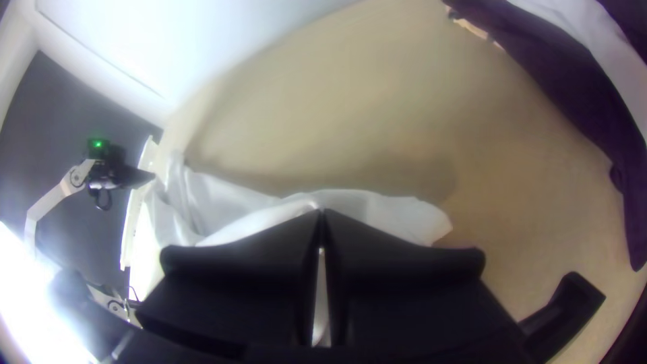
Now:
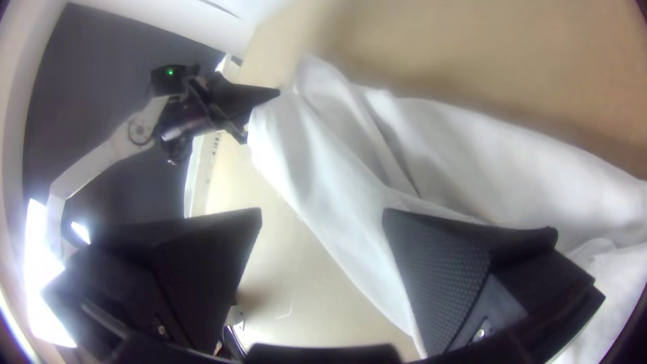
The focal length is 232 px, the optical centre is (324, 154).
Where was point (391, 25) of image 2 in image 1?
[209, 128]
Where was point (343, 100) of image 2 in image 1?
[176, 174]
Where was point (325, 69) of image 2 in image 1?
[178, 156]
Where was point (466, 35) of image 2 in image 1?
[228, 132]
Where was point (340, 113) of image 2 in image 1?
[174, 180]
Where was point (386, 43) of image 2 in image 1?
[205, 140]
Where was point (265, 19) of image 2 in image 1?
[174, 109]
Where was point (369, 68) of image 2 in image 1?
[196, 155]
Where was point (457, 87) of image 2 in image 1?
[217, 164]
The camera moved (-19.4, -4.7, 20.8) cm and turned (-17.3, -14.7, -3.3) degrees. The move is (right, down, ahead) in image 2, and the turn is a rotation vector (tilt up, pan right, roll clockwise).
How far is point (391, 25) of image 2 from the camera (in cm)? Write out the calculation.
Match in image 1: (209, 128)
Lens distortion: too large to triangulate
Depth by eye ≈ 23.4 cm
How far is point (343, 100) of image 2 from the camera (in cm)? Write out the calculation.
Match in image 1: (176, 174)
Lens distortion: too large to triangulate
Depth by eye ≈ 21.6 cm
